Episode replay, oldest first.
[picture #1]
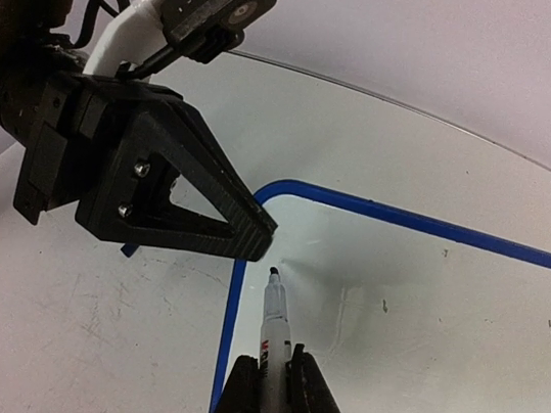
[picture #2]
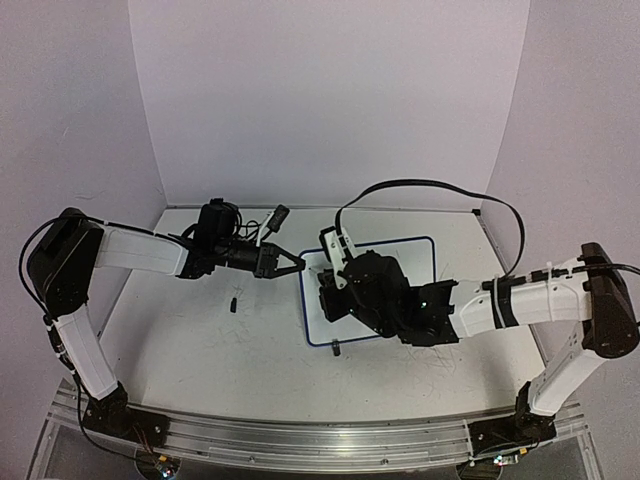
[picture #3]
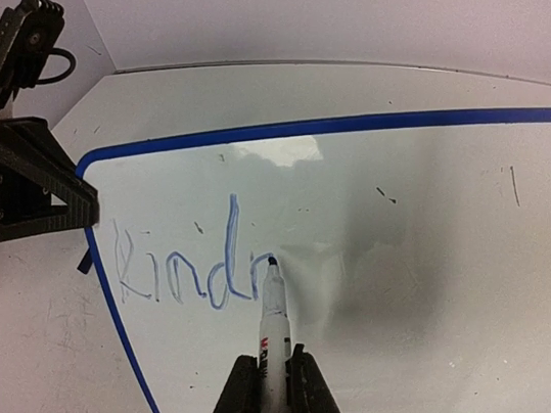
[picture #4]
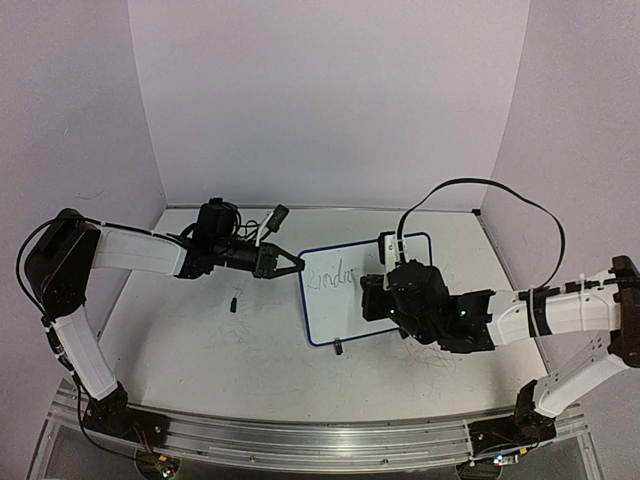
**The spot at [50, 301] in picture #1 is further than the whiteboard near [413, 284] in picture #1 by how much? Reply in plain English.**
Around 16.1 cm deeper.

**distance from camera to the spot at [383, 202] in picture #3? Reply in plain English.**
The depth is 14.6 cm.

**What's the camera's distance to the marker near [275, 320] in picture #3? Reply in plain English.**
Looks like 11.4 cm.

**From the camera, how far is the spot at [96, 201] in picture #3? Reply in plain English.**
It's roughly 16.9 cm from the lens.

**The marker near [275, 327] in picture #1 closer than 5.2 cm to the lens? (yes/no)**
No.

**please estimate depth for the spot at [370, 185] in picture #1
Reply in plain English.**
Estimated at 41.9 cm.

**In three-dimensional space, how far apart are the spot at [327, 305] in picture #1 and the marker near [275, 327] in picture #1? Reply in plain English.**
Close to 6.1 cm.

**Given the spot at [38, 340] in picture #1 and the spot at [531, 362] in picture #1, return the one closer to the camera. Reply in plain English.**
The spot at [531, 362] in picture #1 is the nearer one.

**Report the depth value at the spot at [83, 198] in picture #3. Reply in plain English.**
Close to 16.4 cm.

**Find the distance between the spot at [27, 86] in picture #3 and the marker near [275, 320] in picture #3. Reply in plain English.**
Roughly 19.0 cm in a straight line.

